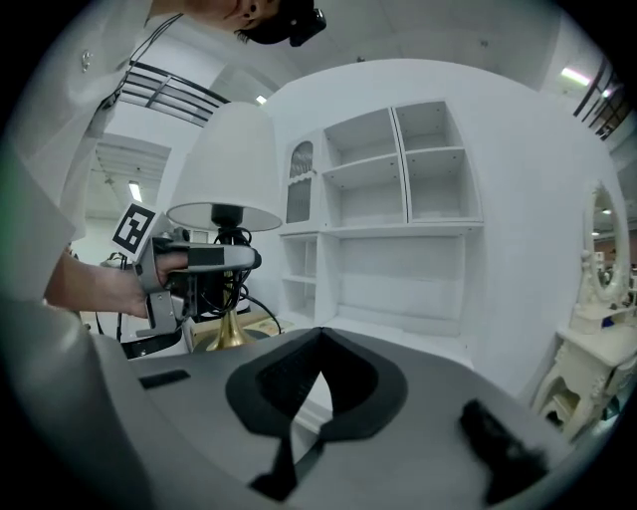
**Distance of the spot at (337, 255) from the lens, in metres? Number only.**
0.92

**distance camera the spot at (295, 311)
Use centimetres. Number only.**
98

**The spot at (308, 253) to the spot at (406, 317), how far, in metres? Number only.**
0.75

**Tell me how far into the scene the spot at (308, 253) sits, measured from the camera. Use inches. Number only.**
43

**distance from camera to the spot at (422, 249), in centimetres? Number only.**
70

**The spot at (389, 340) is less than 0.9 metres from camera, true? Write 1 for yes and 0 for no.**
1

